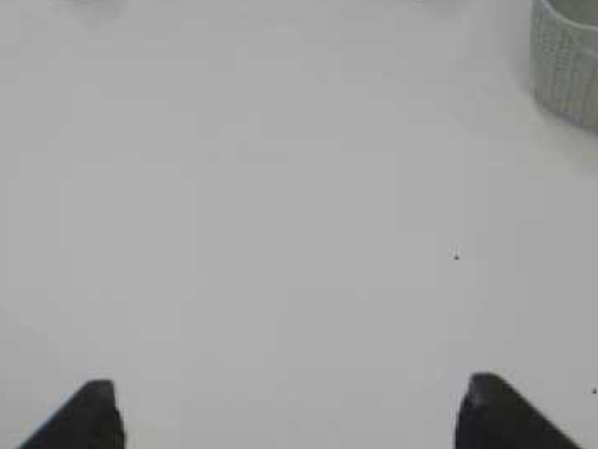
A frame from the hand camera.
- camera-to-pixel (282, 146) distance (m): 0.53
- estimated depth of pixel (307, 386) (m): 0.45
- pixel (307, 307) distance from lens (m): 0.47
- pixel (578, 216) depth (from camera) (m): 0.49
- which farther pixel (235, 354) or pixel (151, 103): pixel (151, 103)
